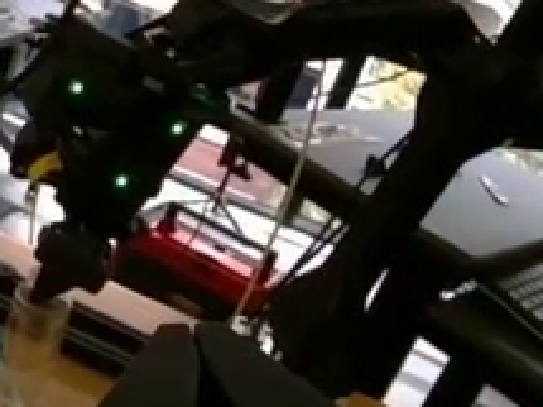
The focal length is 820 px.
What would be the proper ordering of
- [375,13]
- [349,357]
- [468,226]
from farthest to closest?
[468,226], [349,357], [375,13]

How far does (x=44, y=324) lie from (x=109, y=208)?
0.470 feet

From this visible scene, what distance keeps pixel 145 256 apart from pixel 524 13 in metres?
1.41

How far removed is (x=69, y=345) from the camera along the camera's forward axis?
0.81m

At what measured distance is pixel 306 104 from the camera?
4.586ft

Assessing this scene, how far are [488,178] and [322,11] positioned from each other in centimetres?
92.8

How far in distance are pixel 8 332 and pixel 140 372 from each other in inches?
25.86

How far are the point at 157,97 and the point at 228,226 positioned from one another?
1.80 metres

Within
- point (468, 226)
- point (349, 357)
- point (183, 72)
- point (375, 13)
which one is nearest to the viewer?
point (183, 72)

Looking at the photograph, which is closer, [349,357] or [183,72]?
[183,72]

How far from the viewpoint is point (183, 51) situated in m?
0.59

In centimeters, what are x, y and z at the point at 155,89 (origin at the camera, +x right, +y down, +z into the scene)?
(-8.4, -8.0, 57.6)

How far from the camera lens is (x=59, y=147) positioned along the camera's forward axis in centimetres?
58.6

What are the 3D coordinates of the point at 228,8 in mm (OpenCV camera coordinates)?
(-33, -138, 589)

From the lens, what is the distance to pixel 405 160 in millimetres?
747

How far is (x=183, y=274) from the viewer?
2151mm

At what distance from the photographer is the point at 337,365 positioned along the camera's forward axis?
77.3cm

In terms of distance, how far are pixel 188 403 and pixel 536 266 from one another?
123.4 centimetres

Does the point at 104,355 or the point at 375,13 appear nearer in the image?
the point at 375,13

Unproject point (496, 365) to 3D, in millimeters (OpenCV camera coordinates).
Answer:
(263, 196, 1056)

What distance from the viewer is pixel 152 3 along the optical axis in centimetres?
342.4

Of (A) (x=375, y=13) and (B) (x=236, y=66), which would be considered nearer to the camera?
(B) (x=236, y=66)

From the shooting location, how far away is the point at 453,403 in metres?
1.53
